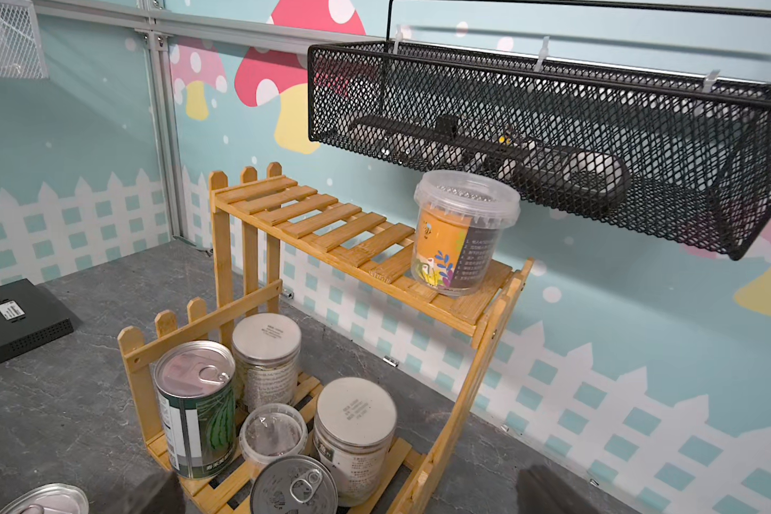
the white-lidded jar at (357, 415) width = 7.7 centimeters.
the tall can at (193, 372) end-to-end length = 13.8 centimeters.
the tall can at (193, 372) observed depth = 35.7 centimeters.
